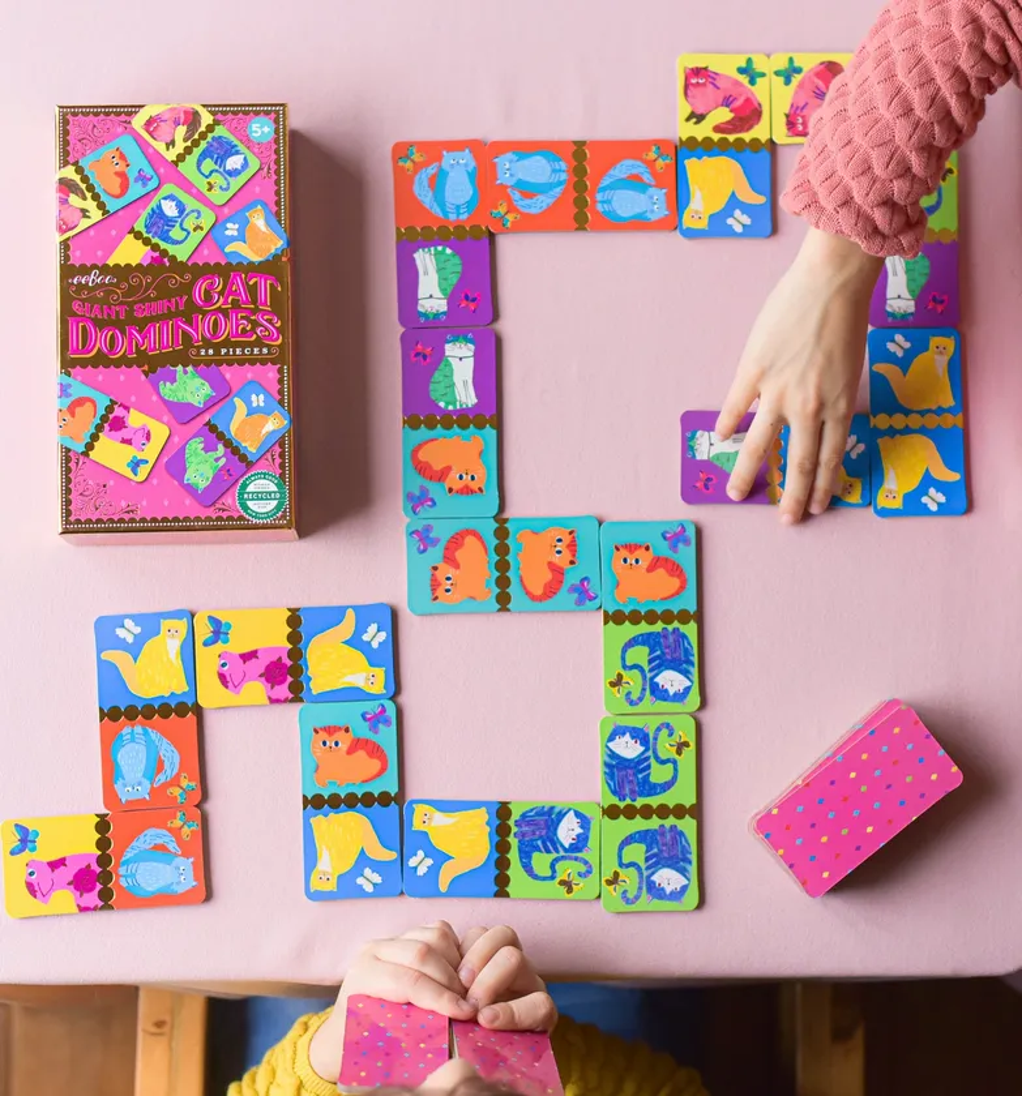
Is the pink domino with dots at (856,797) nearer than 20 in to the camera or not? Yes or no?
no
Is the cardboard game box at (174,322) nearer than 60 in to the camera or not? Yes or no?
yes
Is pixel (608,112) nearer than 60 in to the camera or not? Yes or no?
yes
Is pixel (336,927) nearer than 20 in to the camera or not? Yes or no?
no
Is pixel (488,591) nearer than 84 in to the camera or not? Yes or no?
yes
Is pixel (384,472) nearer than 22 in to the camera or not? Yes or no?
no
